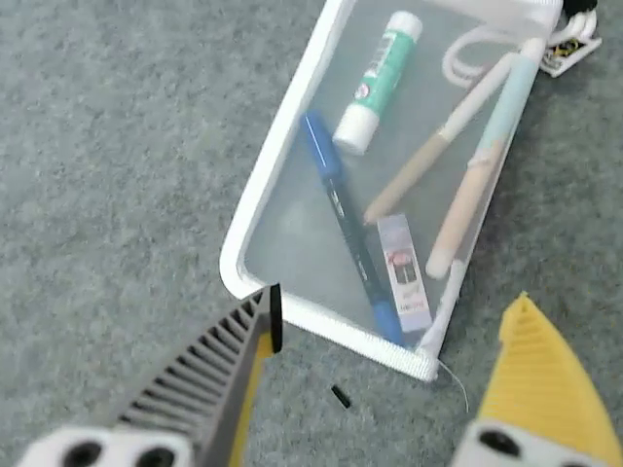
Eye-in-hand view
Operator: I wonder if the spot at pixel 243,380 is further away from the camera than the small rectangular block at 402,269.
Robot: No
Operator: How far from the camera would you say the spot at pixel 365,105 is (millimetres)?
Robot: Along the camera's viewing axis, the spot at pixel 365,105 is 259 mm out.
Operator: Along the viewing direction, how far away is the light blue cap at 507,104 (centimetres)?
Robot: From where the picture was taken, the light blue cap at 507,104 is about 25.4 cm away.
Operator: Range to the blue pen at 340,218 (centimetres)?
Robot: The camera sees the blue pen at 340,218 at a depth of 24.9 cm.
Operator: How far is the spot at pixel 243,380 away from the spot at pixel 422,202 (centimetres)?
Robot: A string stretched from the spot at pixel 243,380 to the spot at pixel 422,202 would measure 17.7 cm.
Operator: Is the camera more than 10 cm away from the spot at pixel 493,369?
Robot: Yes
